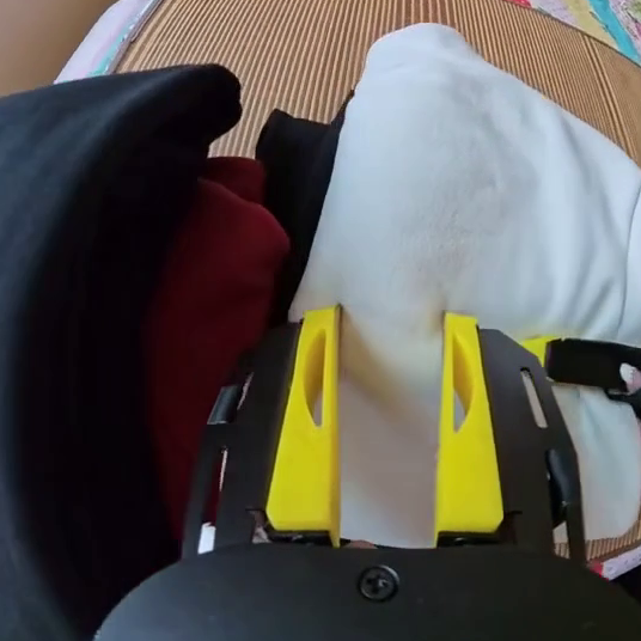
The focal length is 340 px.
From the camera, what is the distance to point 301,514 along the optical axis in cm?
6.4

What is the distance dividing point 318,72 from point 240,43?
4.38 inches

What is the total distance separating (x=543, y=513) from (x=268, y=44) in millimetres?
464

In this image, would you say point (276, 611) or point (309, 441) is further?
point (309, 441)

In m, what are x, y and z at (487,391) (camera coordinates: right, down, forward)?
(0.045, 0.020, 0.082)

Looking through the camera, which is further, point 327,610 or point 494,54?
point 494,54

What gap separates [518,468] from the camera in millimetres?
63

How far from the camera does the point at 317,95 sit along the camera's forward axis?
308mm

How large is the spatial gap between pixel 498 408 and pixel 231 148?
31.9 cm

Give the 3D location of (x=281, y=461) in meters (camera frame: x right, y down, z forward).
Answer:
(-0.010, 0.032, 0.075)

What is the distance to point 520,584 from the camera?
1.54 inches

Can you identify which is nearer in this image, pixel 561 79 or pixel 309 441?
pixel 309 441

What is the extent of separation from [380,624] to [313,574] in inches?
0.55

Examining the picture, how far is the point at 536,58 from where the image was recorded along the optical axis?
12.87 inches

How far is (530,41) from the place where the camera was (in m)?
0.33

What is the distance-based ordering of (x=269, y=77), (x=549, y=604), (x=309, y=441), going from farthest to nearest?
(x=269, y=77), (x=309, y=441), (x=549, y=604)

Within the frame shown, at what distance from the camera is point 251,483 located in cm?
7.1

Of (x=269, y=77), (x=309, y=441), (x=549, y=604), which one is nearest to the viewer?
(x=549, y=604)

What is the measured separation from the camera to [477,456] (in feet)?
0.22

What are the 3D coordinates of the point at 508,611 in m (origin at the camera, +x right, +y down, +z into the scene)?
(0.027, 0.048, 0.036)

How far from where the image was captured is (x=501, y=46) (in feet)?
1.08

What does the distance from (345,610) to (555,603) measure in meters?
0.04

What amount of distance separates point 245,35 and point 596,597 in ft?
1.67
